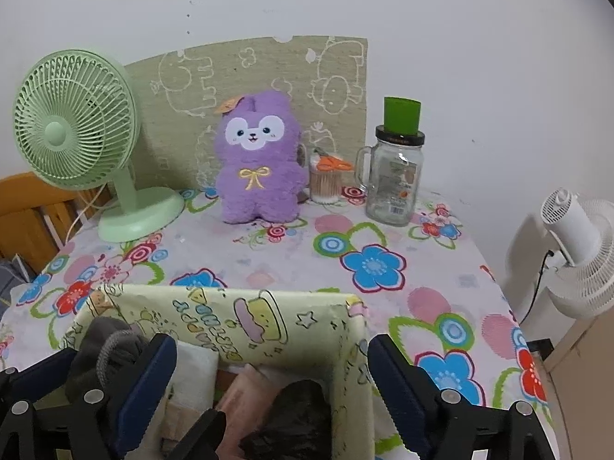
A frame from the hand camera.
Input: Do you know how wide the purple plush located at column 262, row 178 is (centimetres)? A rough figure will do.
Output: Approximately 12 cm.
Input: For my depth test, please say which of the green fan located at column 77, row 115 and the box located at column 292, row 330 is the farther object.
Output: The green fan.
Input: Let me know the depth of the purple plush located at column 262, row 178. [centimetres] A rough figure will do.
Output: Approximately 39 cm.
